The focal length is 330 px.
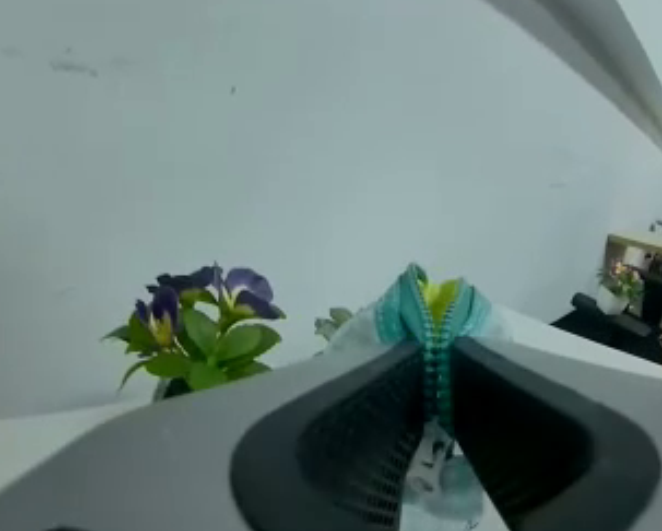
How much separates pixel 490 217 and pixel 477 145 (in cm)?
18.0

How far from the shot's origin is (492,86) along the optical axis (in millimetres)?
544

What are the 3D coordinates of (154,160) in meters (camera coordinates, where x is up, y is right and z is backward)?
(0.105, -0.202, -0.357)

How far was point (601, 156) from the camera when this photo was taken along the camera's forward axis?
945 mm

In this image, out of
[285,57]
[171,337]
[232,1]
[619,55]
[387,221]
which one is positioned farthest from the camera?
[619,55]

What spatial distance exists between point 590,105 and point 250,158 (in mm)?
1110

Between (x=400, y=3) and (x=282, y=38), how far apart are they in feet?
0.673

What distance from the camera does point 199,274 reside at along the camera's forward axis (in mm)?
227

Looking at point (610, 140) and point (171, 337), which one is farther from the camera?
point (610, 140)

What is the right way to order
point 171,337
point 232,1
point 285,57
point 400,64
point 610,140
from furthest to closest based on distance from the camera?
point 610,140, point 400,64, point 285,57, point 232,1, point 171,337

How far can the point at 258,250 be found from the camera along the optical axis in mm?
453

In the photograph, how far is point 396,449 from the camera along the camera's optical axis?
0.333 ft

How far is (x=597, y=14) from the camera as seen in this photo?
0.526 meters

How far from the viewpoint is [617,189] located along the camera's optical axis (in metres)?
1.147

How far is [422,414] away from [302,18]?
1.444 ft

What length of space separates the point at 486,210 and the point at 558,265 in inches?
21.86

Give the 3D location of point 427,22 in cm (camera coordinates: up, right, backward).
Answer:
(39.2, 13.7, -42.6)

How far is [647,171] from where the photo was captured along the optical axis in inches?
57.77

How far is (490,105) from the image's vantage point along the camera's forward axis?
560mm

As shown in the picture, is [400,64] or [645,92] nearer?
[400,64]

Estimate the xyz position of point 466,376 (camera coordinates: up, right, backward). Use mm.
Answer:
(-36, 39, -96)

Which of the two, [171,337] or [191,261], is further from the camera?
[191,261]

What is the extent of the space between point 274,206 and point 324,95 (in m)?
0.163
